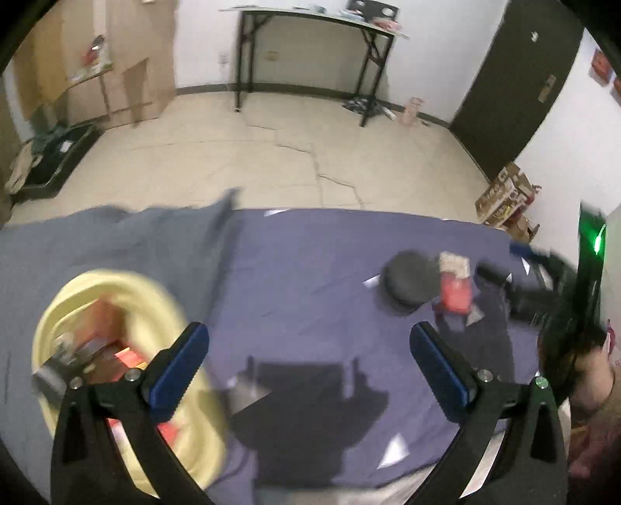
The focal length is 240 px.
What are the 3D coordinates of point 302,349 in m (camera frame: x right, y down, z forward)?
(-0.002, 0.097, 0.246)

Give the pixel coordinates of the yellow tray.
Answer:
(58,306)

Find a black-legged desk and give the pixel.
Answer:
(310,13)

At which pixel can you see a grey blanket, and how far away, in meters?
(116, 237), 0.244 meters

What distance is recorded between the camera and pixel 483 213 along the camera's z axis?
126.8 cm

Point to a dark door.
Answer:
[516, 78]

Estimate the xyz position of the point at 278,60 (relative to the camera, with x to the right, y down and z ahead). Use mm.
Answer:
(-217, -1627, 1422)

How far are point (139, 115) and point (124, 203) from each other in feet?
2.806

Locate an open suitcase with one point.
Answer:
[51, 155]

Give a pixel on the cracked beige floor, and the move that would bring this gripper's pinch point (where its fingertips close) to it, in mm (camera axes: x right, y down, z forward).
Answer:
[291,155], offset (-73, -624, 1113)

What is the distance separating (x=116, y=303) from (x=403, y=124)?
7.745 feet

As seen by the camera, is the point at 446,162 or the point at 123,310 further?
the point at 446,162

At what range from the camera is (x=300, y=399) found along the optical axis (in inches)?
8.70

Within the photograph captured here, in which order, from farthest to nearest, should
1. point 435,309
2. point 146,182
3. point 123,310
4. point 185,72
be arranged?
point 185,72 → point 146,182 → point 435,309 → point 123,310

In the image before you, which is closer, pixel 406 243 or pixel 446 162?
pixel 406 243

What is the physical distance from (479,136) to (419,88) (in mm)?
763

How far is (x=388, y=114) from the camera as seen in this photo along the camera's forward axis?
1.806 m

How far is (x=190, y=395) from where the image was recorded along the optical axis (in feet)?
0.573

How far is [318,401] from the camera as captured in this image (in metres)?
0.223

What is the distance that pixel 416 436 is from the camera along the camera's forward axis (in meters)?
0.211

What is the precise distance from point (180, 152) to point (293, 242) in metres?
1.174

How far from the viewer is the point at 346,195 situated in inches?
46.03

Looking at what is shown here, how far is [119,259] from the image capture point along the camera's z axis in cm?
23.0
